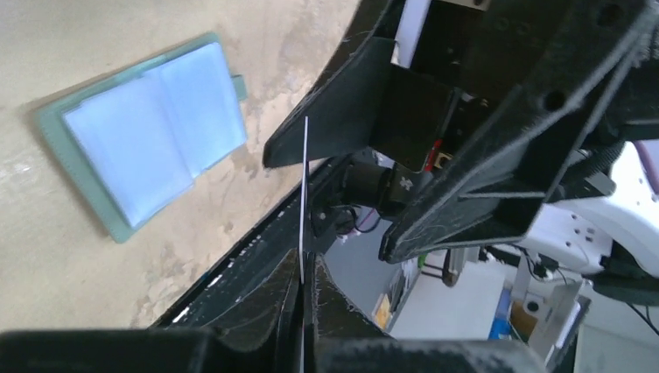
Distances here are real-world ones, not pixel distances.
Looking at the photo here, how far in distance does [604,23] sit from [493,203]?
7.8 cm

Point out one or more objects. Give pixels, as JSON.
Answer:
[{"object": "card", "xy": [302, 192]}]

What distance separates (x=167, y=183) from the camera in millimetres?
293

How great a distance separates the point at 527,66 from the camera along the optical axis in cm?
15.2

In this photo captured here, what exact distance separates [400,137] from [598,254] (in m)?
0.35

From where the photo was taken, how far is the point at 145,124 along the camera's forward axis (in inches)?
10.80

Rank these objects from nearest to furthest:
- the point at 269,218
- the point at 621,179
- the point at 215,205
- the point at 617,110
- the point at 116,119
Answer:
the point at 617,110 < the point at 116,119 < the point at 621,179 < the point at 215,205 < the point at 269,218

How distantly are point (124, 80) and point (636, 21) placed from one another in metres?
0.28

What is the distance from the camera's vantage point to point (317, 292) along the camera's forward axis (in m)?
0.10

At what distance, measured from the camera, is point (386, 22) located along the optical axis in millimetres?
182

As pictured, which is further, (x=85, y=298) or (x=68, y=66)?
(x=85, y=298)

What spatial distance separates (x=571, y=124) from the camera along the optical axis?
0.470 feet

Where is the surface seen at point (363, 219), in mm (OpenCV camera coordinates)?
(57, 55, 632)

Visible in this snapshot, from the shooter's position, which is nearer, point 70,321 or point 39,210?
point 39,210

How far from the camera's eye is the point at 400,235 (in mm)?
133

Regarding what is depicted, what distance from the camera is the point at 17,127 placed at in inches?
8.46

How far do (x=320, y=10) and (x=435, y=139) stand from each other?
317mm

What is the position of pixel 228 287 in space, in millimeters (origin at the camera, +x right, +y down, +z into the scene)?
(-108, 108, 398)
